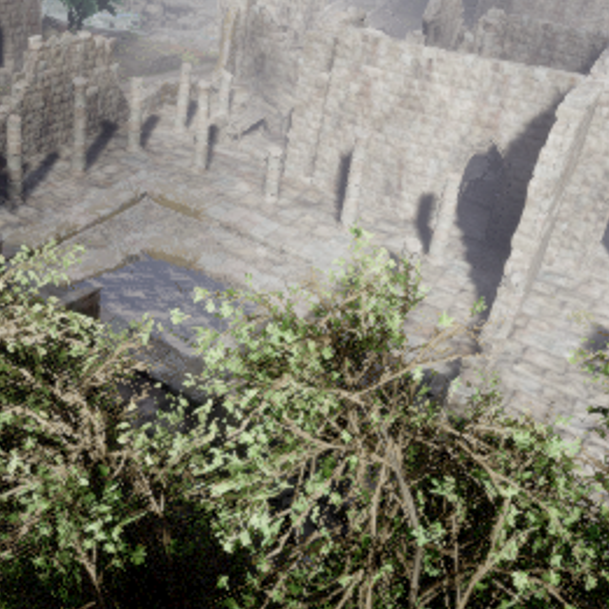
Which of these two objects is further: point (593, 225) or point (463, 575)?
point (593, 225)

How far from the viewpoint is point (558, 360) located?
77.5 feet

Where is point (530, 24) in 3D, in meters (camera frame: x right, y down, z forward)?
(10.50, -13.01, 33.81)

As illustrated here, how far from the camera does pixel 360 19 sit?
99.6ft

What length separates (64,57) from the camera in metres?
29.1

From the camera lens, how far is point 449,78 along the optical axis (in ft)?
88.8

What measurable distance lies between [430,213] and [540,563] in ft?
82.5

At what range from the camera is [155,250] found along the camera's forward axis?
2579 cm

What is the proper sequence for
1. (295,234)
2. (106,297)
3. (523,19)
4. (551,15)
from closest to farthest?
1. (106,297)
2. (295,234)
3. (523,19)
4. (551,15)

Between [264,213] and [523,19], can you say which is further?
[523,19]

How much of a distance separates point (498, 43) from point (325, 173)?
441 inches

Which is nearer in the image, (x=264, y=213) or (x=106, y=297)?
(x=106, y=297)

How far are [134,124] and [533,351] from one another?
59.8 ft

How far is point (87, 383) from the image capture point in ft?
23.5

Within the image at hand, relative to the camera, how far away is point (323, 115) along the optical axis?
29880 mm

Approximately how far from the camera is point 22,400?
6952 mm

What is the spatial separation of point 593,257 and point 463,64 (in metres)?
8.35

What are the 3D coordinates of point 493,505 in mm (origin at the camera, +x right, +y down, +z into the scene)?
(1231, 1271, 5461)

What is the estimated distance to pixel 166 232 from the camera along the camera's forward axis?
2696cm

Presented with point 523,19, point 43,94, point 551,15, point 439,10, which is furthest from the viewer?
point 551,15

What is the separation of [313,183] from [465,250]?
281 inches

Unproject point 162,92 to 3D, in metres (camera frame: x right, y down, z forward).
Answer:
(-7.23, -10.81, 36.33)

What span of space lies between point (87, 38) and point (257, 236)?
475 inches
